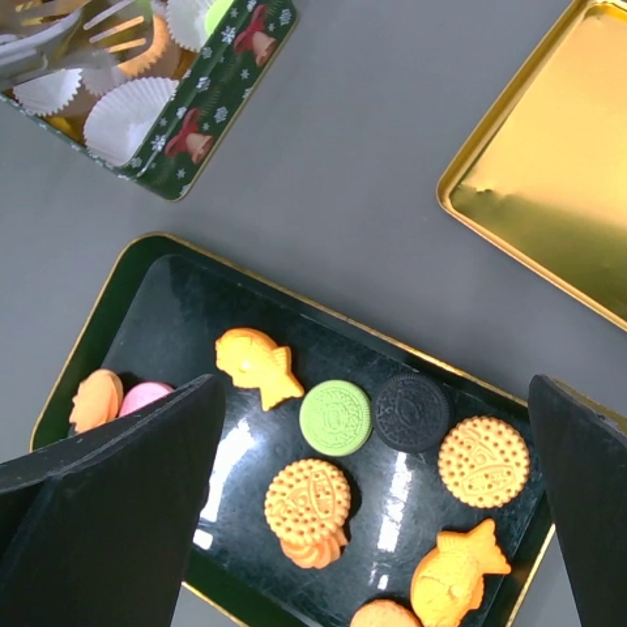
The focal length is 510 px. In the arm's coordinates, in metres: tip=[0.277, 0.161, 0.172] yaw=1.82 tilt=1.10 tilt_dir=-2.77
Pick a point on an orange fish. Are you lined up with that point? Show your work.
Orange fish: pixel (259, 367)
Where the gripper would land, going straight down: (436, 407)
Gap right in the image ≈ -0.106 m
Gap up in the image ≈ 0.024 m
Image right, in the arm's axes = (cos(yaw), sin(yaw)) = (cos(1.82), sin(1.82)) = (-0.247, 0.969)
Image up, in the arm's axes = (-sin(yaw), cos(yaw)) = (-0.969, -0.247)
Move = gap right × image right + gap up × image up = -0.106 × (-0.247, 0.969) + 0.024 × (-0.969, -0.247) = (0.003, -0.109) m
Target = tip + move = (0.277, 0.161) + (0.003, -0.109) = (0.280, 0.052) m
Distance to move = √(0.003² + (-0.109)²) = 0.109 m
Lined up (within 0.02 m)? 0.109 ≥ 0.02, so no
